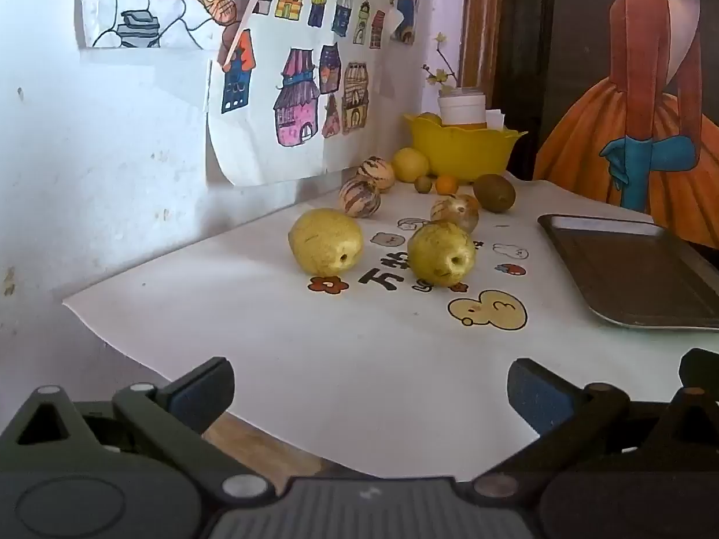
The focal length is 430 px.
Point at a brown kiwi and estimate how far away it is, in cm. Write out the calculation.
Position in the image: (494, 192)
Opposite edges: (484, 175), (506, 211)
Size in the image = √((506 − 484)² + (211 − 175)²) = 42 px
Real size ≈ 5.8 cm
Distance from the camera = focal length × real size / size in the image = 430 × 5.8 / 42 = 59.4 cm
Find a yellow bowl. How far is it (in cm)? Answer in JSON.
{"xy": [463, 152], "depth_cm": 66.2}
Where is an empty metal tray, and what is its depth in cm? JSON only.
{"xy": [651, 276], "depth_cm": 39.4}
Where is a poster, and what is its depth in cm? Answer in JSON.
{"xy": [651, 88], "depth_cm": 79.4}
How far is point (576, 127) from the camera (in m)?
0.912
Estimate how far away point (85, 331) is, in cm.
27.2
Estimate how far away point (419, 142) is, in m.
0.704
